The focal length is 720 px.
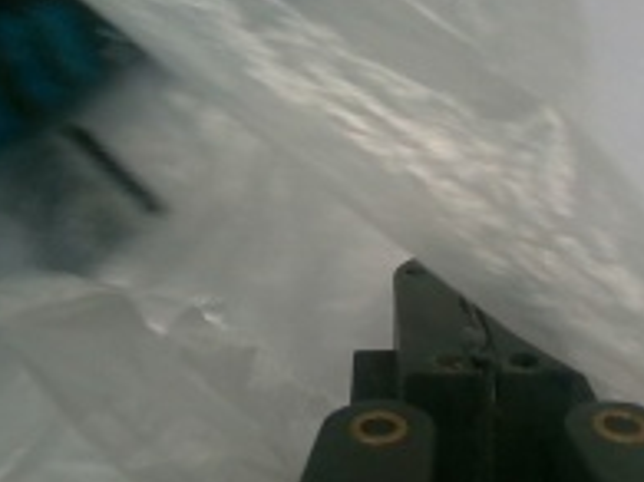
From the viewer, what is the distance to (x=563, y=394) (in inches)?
3.00

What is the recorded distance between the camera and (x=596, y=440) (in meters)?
0.065

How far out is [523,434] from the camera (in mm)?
76

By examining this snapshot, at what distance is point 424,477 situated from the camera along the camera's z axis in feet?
0.204

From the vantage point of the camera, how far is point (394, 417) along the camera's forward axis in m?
0.072

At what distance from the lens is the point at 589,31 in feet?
0.496

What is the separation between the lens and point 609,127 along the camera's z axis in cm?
14.0

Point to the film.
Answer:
[388, 123]

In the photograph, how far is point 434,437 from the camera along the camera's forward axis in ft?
0.224
